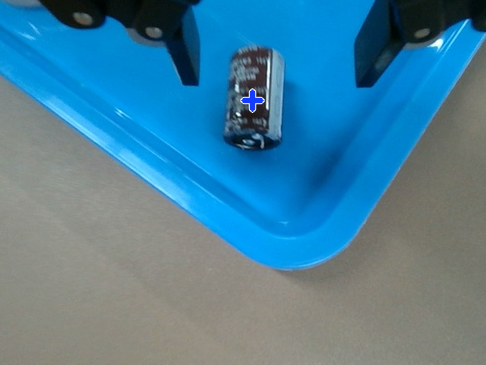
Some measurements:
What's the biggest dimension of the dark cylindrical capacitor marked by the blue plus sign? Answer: It's 2.0 inches long.
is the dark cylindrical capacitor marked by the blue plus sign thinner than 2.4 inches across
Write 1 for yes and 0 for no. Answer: 1
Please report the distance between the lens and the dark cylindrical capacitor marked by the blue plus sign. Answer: Depth: 6.8 inches.
